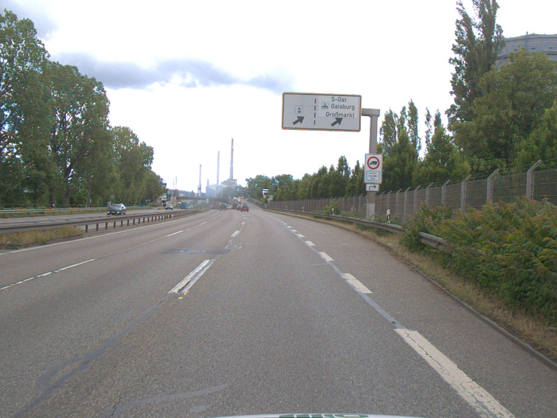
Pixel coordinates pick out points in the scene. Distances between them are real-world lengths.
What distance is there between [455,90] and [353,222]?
114 feet

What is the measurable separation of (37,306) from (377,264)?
8.77m

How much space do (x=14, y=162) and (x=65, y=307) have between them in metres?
68.9

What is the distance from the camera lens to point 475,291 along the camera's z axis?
352 inches

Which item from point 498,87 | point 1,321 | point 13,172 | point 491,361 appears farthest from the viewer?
point 13,172

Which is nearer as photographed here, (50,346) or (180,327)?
(50,346)

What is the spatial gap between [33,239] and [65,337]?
16.2m

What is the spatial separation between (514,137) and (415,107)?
2707cm

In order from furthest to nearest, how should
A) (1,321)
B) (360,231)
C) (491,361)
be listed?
(360,231) → (1,321) → (491,361)

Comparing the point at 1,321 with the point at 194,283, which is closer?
the point at 1,321

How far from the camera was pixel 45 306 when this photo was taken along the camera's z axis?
28.0 feet

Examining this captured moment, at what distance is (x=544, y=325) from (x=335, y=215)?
42.2 metres

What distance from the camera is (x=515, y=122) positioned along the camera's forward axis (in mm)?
44727

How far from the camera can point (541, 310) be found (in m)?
6.92

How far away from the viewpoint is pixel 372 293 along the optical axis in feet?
31.9

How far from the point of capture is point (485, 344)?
622cm

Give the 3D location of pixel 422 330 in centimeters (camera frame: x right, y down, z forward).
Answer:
(177, 143, 688)

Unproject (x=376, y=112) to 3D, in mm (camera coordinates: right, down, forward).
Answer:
(5615, -5261, 31927)

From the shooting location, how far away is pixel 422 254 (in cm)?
1589

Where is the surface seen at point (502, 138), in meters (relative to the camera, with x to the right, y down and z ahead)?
(18.53, -5.52, 45.89)

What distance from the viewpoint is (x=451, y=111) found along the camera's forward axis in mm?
65897

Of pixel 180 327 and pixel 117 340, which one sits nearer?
pixel 117 340

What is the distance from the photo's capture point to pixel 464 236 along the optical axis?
11504 mm
